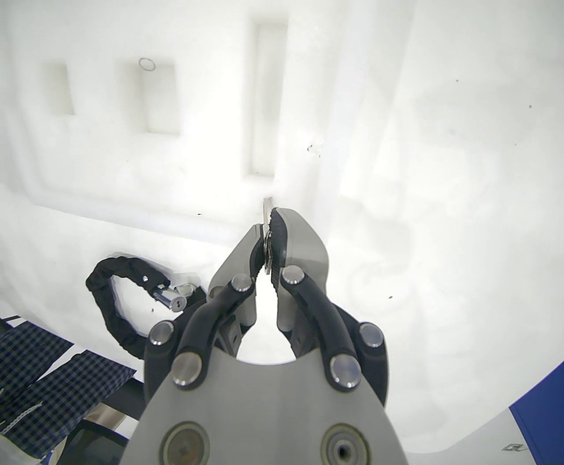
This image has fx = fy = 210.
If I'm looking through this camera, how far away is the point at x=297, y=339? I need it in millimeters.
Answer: approximately 84 millimeters
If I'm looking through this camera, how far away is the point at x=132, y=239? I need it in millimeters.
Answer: approximately 255 millimeters
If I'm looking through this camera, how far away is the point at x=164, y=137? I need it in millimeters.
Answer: approximately 163 millimeters
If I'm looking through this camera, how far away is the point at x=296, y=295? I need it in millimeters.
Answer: approximately 80 millimeters
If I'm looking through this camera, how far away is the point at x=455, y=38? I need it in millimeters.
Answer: approximately 122 millimeters
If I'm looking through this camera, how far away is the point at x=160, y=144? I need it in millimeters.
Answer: approximately 165 millimeters
